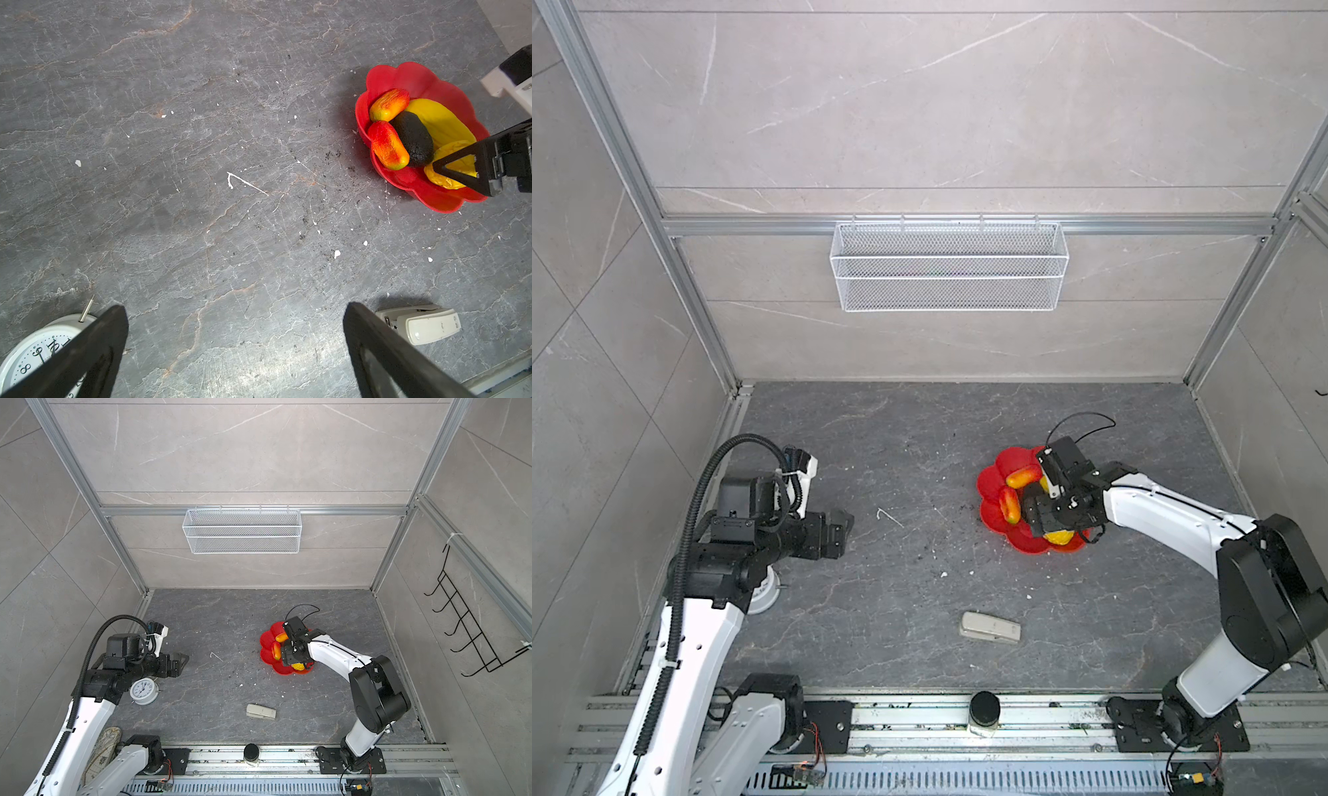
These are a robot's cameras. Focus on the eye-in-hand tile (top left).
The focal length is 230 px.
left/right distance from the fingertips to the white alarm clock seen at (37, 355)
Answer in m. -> 0.184 m to the left
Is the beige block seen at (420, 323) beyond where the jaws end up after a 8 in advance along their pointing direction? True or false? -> false
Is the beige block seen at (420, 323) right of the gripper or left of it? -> right
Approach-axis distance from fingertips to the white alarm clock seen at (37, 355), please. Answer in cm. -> 6.5 cm
